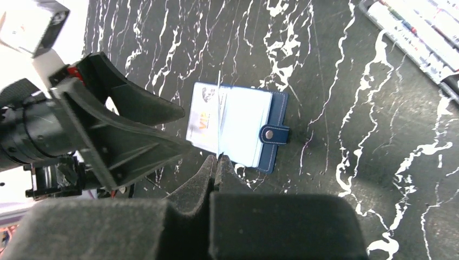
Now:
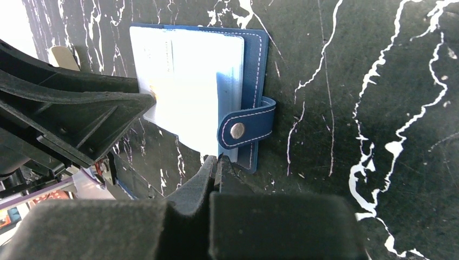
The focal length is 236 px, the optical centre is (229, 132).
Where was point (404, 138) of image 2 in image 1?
[362, 147]
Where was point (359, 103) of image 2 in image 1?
[341, 131]
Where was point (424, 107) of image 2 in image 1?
[369, 132]
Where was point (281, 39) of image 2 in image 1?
[302, 98]
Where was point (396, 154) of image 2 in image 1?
[359, 155]
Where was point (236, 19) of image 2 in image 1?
[277, 86]
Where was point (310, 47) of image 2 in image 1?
[317, 103]
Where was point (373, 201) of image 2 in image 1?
[349, 184]
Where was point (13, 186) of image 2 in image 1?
[46, 188]
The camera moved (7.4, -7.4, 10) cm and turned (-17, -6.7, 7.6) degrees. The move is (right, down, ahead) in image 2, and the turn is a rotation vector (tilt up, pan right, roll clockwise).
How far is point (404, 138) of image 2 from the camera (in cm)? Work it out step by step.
In image 1: (362, 147)
Lens distortion: small
Corrected for the turn = (362, 147) rotated by (17, 6.7, -7.6) degrees = (403, 52)
Disparity in y = 52 - 138 = -86 px
Pixels from centre = 52 - 132 = -80 px
Depth = (focal length * move down - pixels from centre * move ahead) / disparity = (236 * (-7.4) - (-80) * 10) / (-86) = (-1746.4 - (-800)) / (-86) = -946.4 / (-86) = 11.0 cm
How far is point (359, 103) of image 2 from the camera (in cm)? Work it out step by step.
In image 1: (341, 131)
Lens distortion: small
Corrected for the turn = (341, 131) rotated by (17, 6.7, -7.6) degrees = (379, 37)
Disparity in y = 37 - 103 = -66 px
Pixels from centre = 37 - 132 = -95 px
Depth = (focal length * move down - pixels from centre * move ahead) / disparity = (236 * (-7.4) - (-95) * 10) / (-66) = (-1746.4 - (-950)) / (-66) = -796.4 / (-66) = 12.1 cm
